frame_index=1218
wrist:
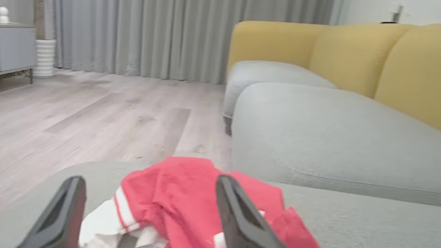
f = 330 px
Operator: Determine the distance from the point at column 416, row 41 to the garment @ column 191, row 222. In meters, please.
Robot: 1.5 m
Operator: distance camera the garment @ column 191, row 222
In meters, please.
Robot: 0.3 m
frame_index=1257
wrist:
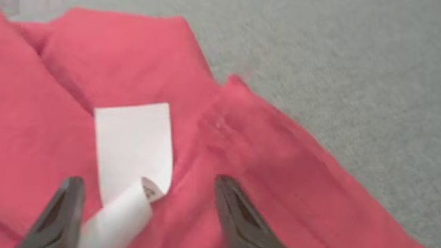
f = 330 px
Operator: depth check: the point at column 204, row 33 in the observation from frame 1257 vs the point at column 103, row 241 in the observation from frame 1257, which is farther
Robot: The point at column 204, row 33 in the observation from frame 1257
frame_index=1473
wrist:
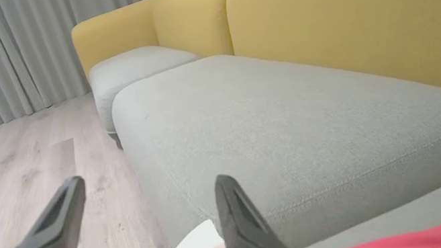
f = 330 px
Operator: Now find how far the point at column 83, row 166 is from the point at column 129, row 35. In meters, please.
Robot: 1.4 m
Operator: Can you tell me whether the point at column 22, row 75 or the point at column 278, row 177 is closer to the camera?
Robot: The point at column 278, row 177
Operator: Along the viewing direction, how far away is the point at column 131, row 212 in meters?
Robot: 1.1 m
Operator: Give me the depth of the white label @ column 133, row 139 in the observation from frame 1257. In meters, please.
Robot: 0.1 m
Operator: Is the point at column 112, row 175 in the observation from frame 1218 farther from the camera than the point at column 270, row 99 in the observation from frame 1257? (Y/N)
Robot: Y
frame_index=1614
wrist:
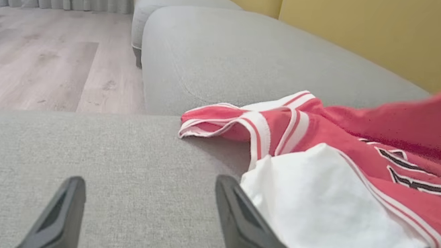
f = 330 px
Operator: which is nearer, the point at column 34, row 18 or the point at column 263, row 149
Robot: The point at column 263, row 149
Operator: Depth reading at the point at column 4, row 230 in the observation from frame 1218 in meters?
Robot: 0.3 m
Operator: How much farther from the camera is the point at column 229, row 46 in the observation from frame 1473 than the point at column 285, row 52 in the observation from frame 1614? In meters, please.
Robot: 0.8 m
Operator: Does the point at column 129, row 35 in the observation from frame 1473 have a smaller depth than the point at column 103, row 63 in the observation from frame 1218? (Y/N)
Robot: Y
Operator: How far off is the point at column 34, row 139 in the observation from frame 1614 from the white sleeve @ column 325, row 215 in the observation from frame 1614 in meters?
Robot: 0.3 m
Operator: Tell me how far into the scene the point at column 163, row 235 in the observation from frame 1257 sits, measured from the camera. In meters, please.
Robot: 0.1 m
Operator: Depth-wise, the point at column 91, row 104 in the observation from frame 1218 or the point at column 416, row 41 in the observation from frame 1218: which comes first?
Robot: The point at column 416, row 41 in the observation from frame 1218
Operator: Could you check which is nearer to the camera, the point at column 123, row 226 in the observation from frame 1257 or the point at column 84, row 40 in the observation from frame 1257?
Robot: The point at column 123, row 226 in the observation from frame 1257
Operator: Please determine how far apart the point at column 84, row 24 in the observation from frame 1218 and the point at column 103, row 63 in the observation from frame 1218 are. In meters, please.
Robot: 0.5 m
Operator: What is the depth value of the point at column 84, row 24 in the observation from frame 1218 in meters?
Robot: 3.6 m
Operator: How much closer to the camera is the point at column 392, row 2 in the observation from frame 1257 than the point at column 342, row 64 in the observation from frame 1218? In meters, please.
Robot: 1.8 m
